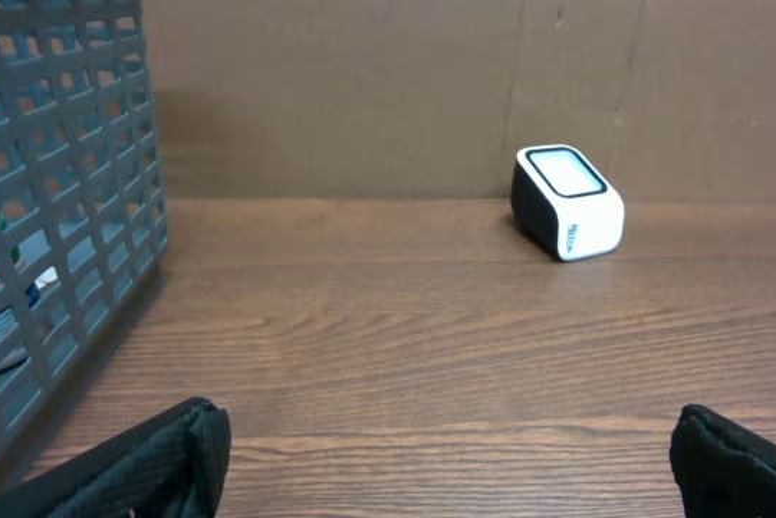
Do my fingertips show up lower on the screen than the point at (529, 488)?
No
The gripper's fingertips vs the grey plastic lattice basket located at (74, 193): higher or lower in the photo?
Lower
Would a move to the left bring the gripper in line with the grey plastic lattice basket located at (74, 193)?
Yes
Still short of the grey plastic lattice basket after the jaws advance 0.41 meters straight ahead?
No
